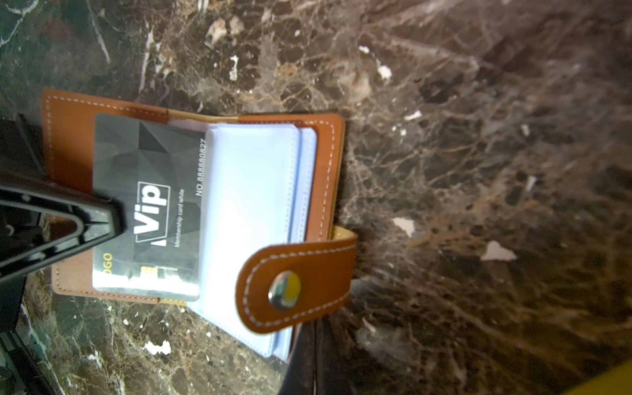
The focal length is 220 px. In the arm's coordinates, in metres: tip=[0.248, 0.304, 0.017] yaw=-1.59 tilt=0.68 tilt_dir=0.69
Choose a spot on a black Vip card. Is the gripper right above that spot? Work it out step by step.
Black Vip card: at (146, 205)
Spot straight below the gripper: (316, 326)
Error right in the picture ≈ -0.083 m
Error up in the picture ≈ 0.050 m
Picture right, in the arm's axes = (cos(yaw), sin(yaw)) = (cos(-1.59), sin(-1.59)) = (-0.019, -1.000)
Picture up, in the arm's axes = (-sin(yaw), cos(yaw)) = (1.000, -0.019)
Move = error right · picture right + error up · picture up = -0.083 · (-0.019, -1.000) + 0.050 · (1.000, -0.019) = (0.052, 0.082) m
New position = tip + move = (0.248, 0.304) + (0.052, 0.082) = (0.300, 0.386) m
Distance to move = √(0.052² + 0.082²) = 0.097 m
Lined up (within 0.02 m)? 0.097 ≥ 0.02, so no
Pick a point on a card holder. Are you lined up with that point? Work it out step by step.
Card holder: at (65, 137)
Spot straight below the gripper: (316, 326)
Error right in the picture ≈ -0.119 m
Error up in the picture ≈ 0.084 m
Picture right, in the arm's axes = (cos(yaw), sin(yaw)) = (cos(-1.59), sin(-1.59)) = (-0.019, -1.000)
Picture up, in the arm's axes = (-sin(yaw), cos(yaw)) = (1.000, -0.019)
Move = error right · picture right + error up · picture up = -0.119 · (-0.019, -1.000) + 0.084 · (1.000, -0.019) = (0.086, 0.117) m
New position = tip + move = (0.248, 0.304) + (0.086, 0.117) = (0.334, 0.421) m
Distance to move = √(0.086² + 0.117²) = 0.145 m
Lined up (within 0.02 m)? 0.145 ≥ 0.02, so no
